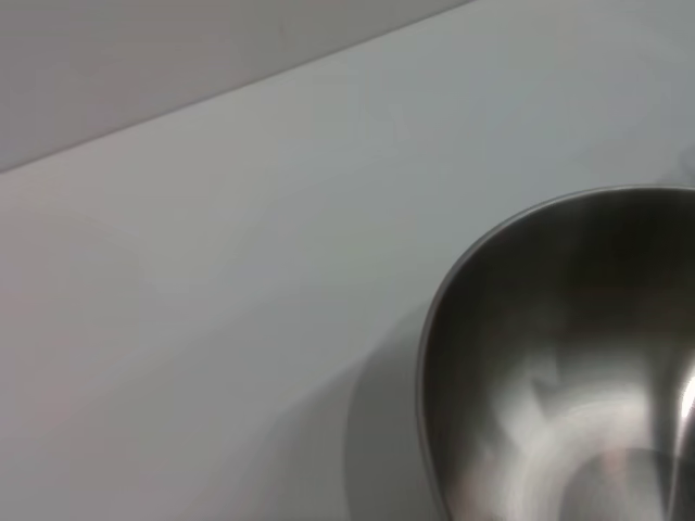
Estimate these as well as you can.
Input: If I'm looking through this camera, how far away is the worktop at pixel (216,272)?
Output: It's about 35.8 cm away.
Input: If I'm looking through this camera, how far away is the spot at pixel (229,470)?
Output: It's about 28.0 cm away.
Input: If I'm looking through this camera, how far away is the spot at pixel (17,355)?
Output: It's about 31.9 cm away.
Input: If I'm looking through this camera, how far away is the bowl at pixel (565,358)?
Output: It's about 29.3 cm away.
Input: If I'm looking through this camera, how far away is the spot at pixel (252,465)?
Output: It's about 28.2 cm away.
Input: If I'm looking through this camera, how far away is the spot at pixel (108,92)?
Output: It's about 42.6 cm away.
